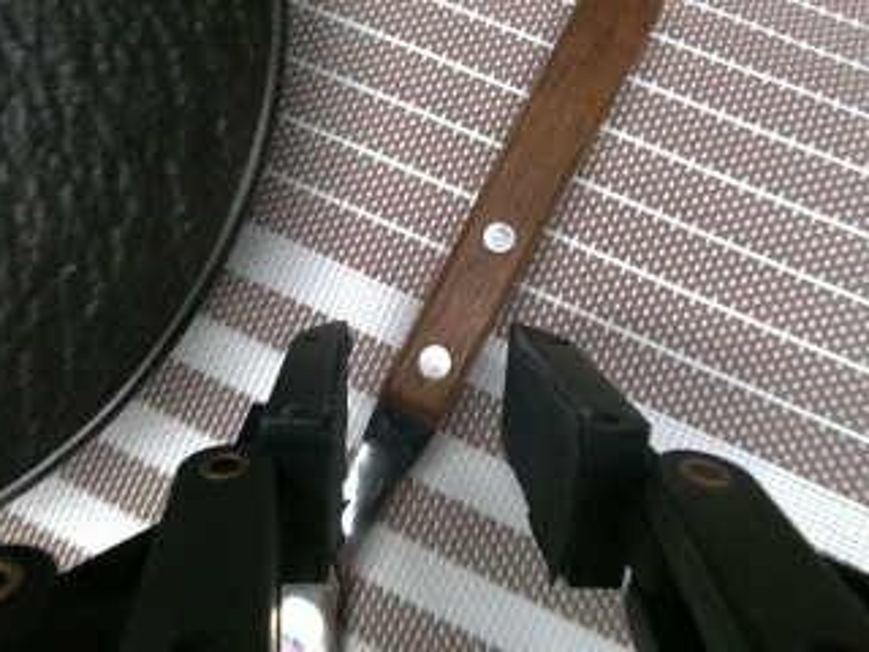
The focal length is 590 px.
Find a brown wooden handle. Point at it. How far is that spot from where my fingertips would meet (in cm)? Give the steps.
Where the fingertips would meet: pixel (415, 360), depth: about 11.2 cm
Brown wooden handle: pixel (533, 177), depth: about 9.8 cm
Forward = object depth - fingertip depth = 9.8 - 11.2 = -1.4 cm
Right of the fingertips: about 1.9 cm
Down from the fingertips: about -3.1 cm
Distance = sqrt(forward^2 + right^2 + down^2) = sqrt((-1.4)^2 + 1.9^2 + (-3.1)^2) = 3.9 cm
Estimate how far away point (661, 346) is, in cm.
12.2
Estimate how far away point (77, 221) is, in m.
0.12
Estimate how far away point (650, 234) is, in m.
0.12
